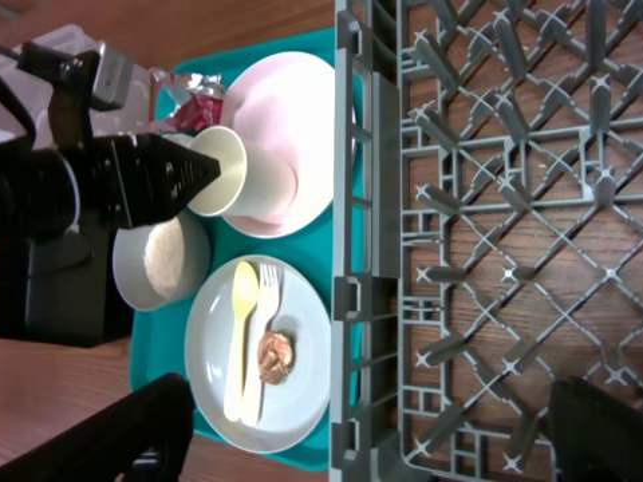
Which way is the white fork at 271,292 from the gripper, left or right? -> left
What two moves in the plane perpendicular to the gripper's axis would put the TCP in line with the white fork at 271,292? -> 0.099 meters to the left / 0.154 meters down
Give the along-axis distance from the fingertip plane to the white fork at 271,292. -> 0.295 meters
